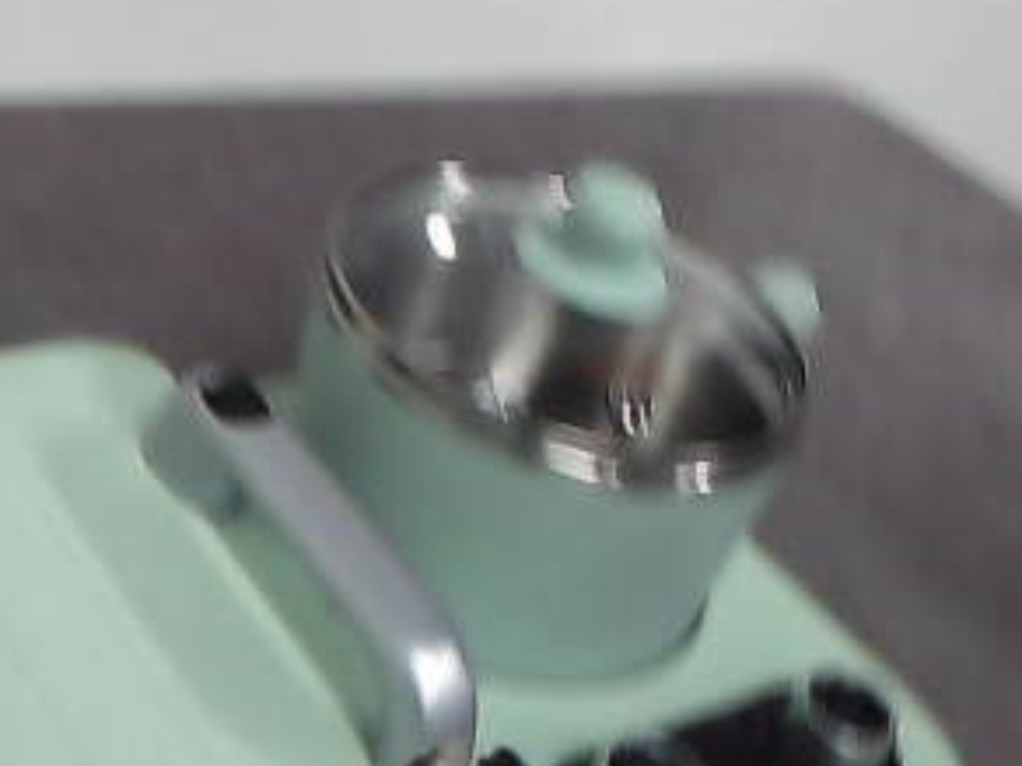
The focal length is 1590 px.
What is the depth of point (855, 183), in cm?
103.6
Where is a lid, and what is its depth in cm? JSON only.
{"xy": [533, 309], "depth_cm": 47.7}
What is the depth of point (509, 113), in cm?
96.8
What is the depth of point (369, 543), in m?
0.402
